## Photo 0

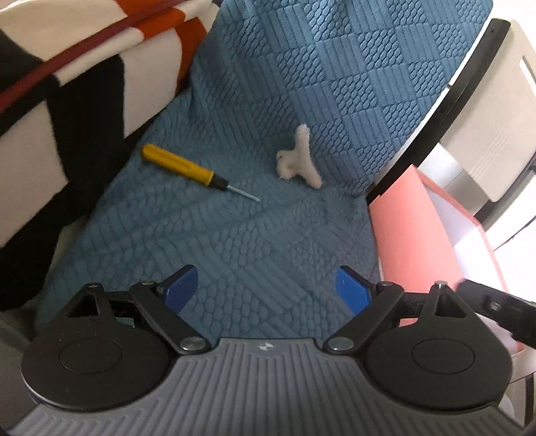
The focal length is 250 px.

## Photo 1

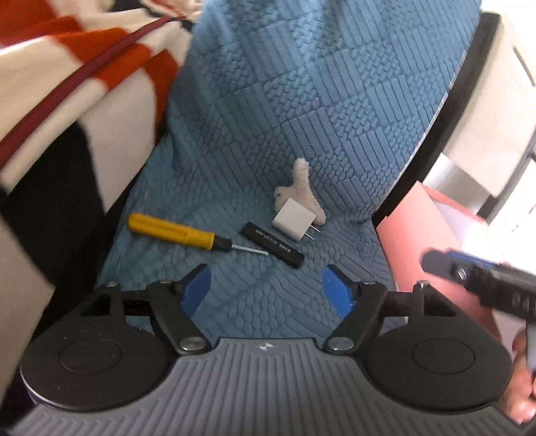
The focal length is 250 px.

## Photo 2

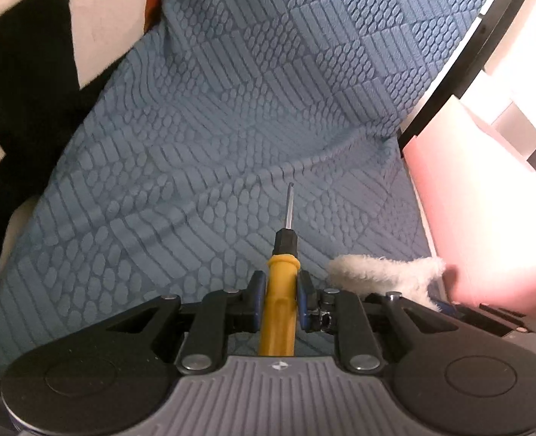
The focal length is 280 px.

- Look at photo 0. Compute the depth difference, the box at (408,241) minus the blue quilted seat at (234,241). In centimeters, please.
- approximately 5.9 cm
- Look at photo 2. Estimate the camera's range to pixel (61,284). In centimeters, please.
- approximately 14.7 cm
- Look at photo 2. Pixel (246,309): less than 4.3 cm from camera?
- no
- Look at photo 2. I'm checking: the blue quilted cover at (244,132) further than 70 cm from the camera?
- no
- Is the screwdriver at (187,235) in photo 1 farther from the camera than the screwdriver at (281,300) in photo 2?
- yes
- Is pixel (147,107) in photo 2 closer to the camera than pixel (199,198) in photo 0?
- yes
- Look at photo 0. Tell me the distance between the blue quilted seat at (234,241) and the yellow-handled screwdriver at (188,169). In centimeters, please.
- approximately 10.8 cm
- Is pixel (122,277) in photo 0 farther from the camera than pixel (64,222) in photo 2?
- yes
